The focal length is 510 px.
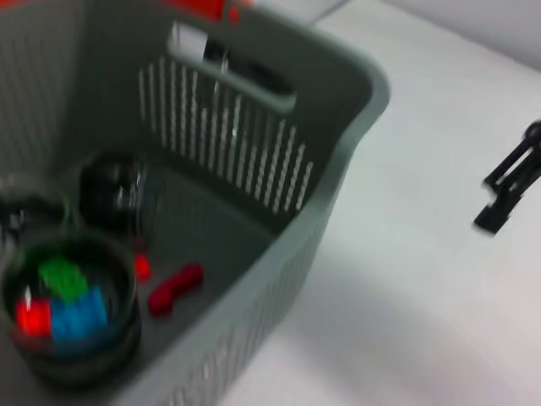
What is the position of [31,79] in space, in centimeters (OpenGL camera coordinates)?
(-17.1, 9.3, -38.1)

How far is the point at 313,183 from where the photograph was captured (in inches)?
14.84

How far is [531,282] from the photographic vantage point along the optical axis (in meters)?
0.455

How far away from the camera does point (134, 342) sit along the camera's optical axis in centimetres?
34.3

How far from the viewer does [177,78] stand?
0.407 m

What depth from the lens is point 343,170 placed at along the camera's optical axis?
25.6 cm

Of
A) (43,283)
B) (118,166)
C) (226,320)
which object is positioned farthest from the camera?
(118,166)

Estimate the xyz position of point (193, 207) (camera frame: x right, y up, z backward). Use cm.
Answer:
(-6.2, -0.1, -45.2)

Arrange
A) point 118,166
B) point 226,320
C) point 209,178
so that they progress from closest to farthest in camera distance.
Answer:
point 226,320 → point 118,166 → point 209,178

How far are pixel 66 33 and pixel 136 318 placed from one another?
0.710 feet

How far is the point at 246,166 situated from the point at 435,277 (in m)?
0.189

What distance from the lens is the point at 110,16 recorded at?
39.0cm

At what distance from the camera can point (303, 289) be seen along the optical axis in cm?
41.8

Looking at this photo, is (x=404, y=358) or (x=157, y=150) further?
(x=157, y=150)

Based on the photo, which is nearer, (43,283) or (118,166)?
(43,283)

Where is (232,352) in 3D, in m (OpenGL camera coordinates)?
(-0.018, -0.083, -0.292)

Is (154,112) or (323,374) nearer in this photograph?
(323,374)

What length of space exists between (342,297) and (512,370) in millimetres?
137

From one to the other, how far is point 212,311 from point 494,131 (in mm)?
496

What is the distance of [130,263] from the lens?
12.15 inches

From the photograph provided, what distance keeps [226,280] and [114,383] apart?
0.111 m

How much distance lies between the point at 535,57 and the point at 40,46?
644mm

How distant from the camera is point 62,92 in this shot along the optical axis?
410 millimetres
